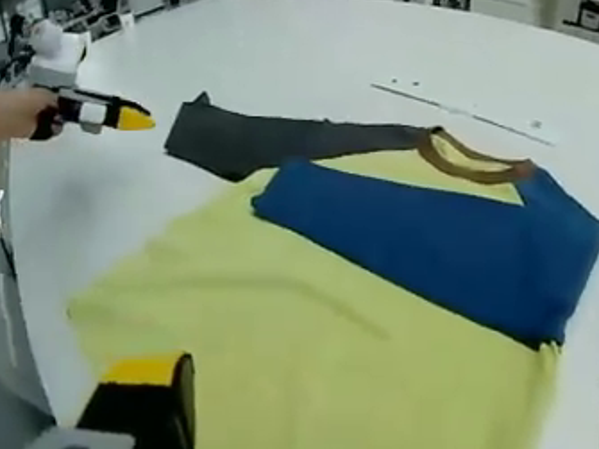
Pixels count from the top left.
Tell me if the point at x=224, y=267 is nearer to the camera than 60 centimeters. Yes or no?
Yes.
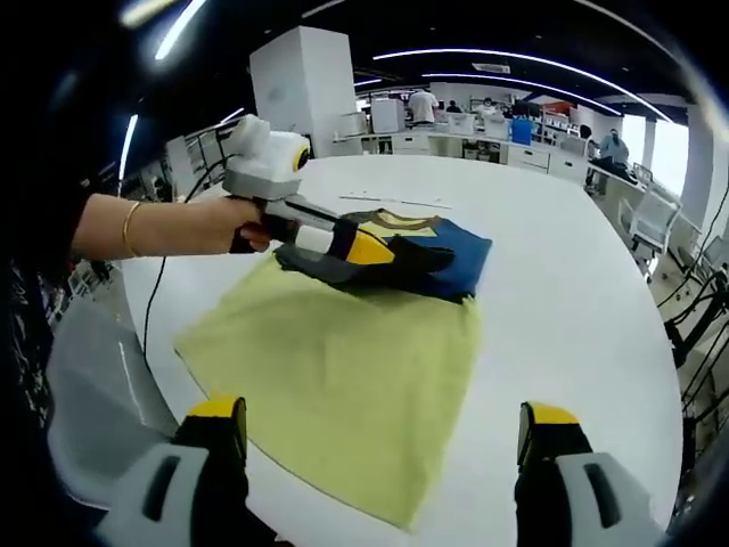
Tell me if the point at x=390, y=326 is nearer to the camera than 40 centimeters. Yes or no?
Yes.
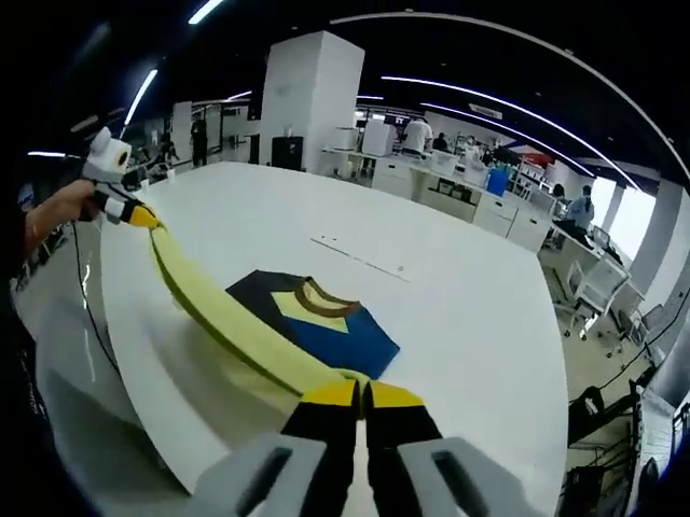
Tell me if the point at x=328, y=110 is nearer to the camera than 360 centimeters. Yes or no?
Yes.
